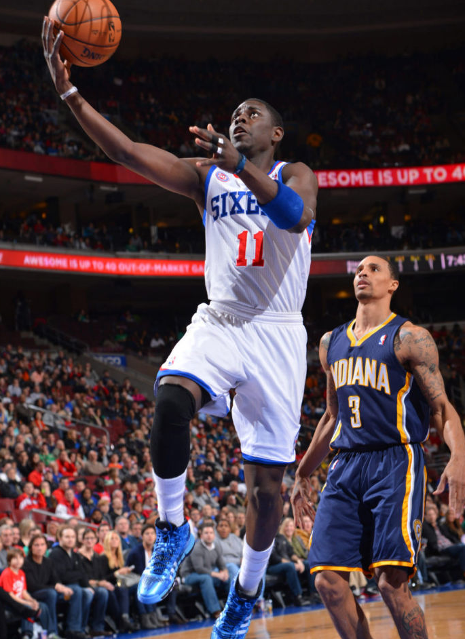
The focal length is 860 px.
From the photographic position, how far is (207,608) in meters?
11.1

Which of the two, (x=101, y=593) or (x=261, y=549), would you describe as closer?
(x=261, y=549)

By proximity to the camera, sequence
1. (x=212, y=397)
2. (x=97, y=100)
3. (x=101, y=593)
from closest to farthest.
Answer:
(x=212, y=397)
(x=101, y=593)
(x=97, y=100)

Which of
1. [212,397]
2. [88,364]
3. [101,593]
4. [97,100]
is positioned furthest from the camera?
[97,100]

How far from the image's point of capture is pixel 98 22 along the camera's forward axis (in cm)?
404

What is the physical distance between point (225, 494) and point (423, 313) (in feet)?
57.5

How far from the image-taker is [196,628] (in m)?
10.3

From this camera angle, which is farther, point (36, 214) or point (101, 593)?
point (36, 214)

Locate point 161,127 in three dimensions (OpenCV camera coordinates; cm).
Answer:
(-238, -641, 2872)

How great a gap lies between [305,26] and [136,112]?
7729 mm

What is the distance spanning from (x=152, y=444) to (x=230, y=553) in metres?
8.17

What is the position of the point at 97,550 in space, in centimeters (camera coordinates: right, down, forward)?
(-169, 290, 1079)

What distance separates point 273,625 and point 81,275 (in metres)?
17.9

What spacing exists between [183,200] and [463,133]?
10329mm

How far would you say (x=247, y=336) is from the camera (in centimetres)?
417

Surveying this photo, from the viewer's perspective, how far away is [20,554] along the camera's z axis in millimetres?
9435

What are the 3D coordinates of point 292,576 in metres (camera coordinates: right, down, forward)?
(0.85, 3.65, 12.16)

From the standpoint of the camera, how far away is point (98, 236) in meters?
26.2

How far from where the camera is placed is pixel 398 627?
15.6ft

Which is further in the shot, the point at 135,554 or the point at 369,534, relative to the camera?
the point at 135,554

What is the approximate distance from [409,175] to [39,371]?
14.6 metres

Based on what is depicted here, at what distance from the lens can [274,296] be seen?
4272mm

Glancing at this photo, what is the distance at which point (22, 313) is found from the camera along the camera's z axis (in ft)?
81.3
